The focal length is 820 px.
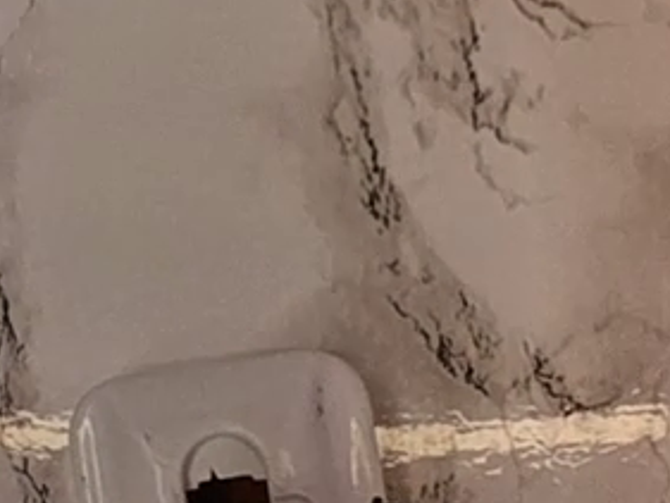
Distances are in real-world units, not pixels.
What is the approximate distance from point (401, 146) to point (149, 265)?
0.172ft

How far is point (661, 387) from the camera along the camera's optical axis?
0.501 feet

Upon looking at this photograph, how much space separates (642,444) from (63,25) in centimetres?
14.1

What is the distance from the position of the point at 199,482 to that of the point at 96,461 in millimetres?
16

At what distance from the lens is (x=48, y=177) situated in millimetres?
147

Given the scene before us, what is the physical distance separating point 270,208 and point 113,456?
2.13 inches

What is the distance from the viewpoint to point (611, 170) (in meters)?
0.159

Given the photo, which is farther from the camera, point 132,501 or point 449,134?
point 449,134

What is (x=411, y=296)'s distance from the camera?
151 mm

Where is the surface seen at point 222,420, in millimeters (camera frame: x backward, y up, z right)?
(-124, -26, -17)

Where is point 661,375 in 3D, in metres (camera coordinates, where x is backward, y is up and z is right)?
(-0.153, -0.025, 0.064)

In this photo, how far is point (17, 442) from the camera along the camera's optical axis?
0.139 metres

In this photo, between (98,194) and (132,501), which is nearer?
(132,501)

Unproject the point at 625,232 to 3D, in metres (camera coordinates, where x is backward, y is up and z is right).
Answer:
(-0.157, 0.003, 0.058)

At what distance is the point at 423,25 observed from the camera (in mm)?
161

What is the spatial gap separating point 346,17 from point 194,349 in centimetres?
7.1

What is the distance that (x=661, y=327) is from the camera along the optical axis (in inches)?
6.09

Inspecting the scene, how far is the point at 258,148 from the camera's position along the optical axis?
0.501 feet

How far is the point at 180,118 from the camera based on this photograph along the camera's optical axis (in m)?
0.152

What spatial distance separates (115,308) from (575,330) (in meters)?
0.086

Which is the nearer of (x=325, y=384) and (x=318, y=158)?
(x=325, y=384)
